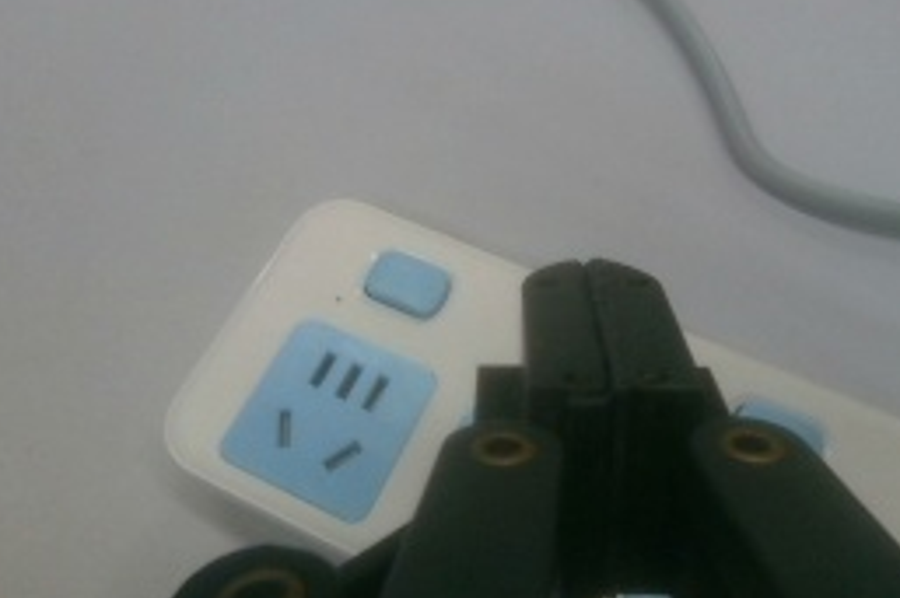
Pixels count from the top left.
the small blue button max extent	18 mm
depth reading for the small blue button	168 mm
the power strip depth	157 mm
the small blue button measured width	13 mm
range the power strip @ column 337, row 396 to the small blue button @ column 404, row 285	28 mm
